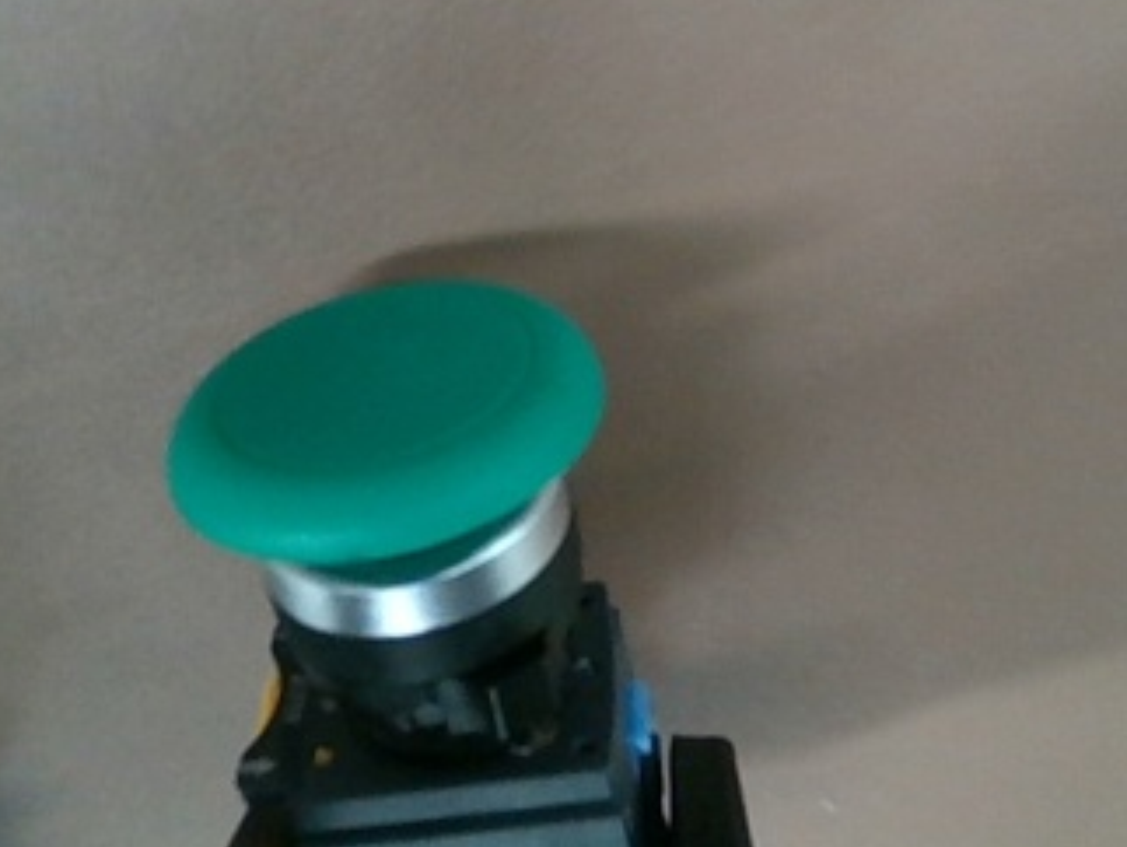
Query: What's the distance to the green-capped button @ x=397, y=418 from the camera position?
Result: 11.2 centimetres
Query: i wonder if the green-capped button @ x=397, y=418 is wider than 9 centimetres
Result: no
